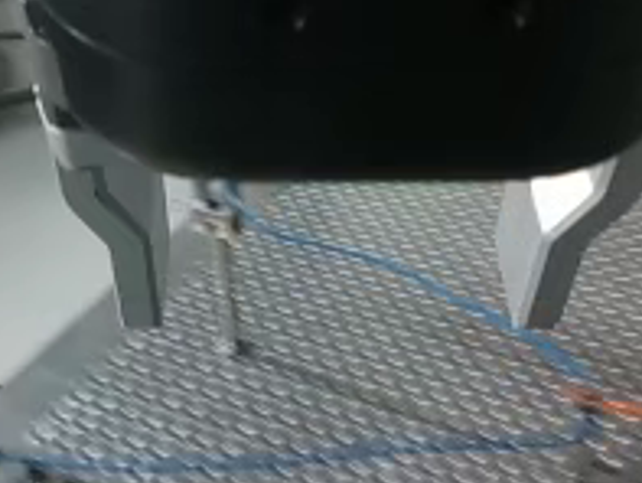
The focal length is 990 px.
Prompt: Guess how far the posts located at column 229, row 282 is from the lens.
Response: 67.1cm.

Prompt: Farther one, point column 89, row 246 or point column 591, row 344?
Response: Point column 89, row 246.

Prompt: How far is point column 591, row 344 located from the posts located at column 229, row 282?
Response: 25.1cm.

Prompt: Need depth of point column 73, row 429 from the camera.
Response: 64.5cm.

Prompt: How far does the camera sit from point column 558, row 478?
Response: 59.3cm.

